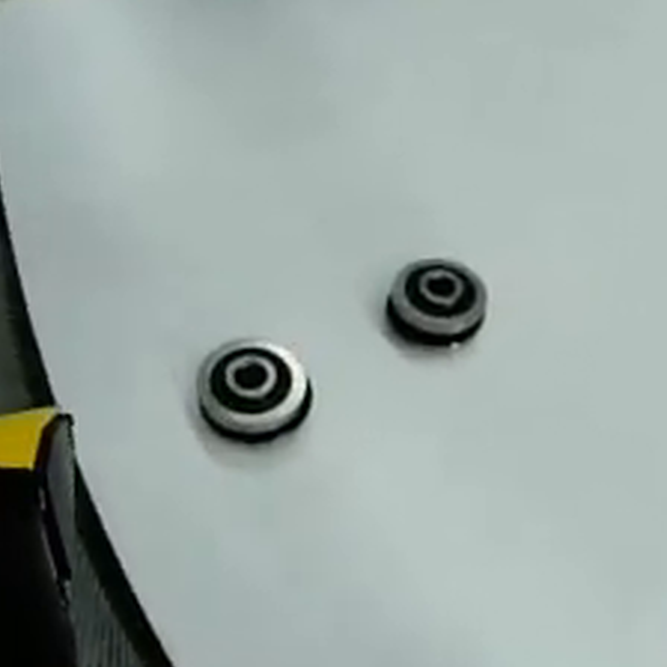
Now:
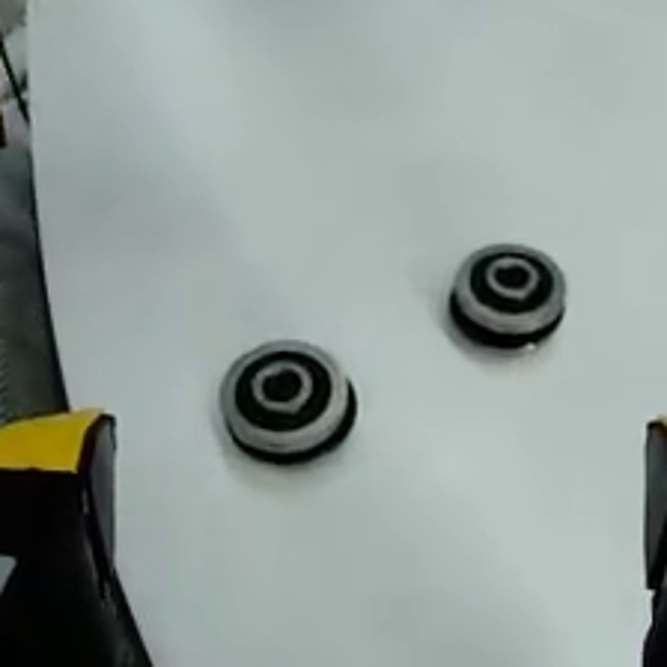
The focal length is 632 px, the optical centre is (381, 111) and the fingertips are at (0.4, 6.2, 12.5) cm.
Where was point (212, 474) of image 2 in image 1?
[188, 450]
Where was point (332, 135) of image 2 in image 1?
[273, 154]
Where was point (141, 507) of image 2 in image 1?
[127, 483]
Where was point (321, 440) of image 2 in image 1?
[283, 423]
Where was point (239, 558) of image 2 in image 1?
[217, 526]
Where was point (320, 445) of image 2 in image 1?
[281, 427]
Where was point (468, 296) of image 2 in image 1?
[404, 302]
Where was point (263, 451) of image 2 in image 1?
[232, 431]
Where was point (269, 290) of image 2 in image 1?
[216, 294]
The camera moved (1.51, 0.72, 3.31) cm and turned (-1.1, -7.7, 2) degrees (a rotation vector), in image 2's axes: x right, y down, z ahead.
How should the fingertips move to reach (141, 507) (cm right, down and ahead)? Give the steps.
Match in image 1: (127, 483)
Lens distortion: large, but it mostly cancels out here
Corrected for the turn = (127, 483) rotated by (1.1, 7.7, -2) degrees = (235, 459)
Disparity in x = 235 - 141 = 94 px
Pixels from centre = 235 - 381 = -146 px
Depth = (focal length * move right - pixels from centre * move ahead) / disparity = (632 * 1.51 - (-146) * 3.31) / 94 = (954.32 - (-483.26)) / 94 = 1437.58 / 94 = 15.3 cm
Right of the camera: about -7.2 cm
Down from the camera: about 11.9 cm
Offset = (right, down, depth) - fingertips = (-7.2, 11.9, 15.3) - (0.4, 6.2, 12.5) = (-7.6, 5.7, 2.8) cm
Between the fingers? no
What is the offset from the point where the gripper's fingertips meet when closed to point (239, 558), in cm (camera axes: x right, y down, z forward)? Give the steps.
Match in image 1: (217, 526)
Lens distortion: large, but it mostly cancels out here
Corrected for the turn = (217, 526) rotated by (1.1, 7.7, -2) degrees = (320, 503)
Disparity in x = 320 - 239 = 81 px
Pixels from centre = 320 - 381 = -61 px
Depth = (focal length * move right - pixels from centre * move ahead) / disparity = (632 * 1.51 - (-61) * 3.31) / 81 = (954.32 - (-201.91)) / 81 = 1156.23 / 81 = 14.3 cm
Right of the camera: about -4.0 cm
Down from the camera: about 12.6 cm
Offset = (right, down, depth) - fingertips = (-4.0, 12.6, 14.3) - (0.4, 6.2, 12.5) = (-4.4, 6.4, 1.8) cm
Between the fingers? no
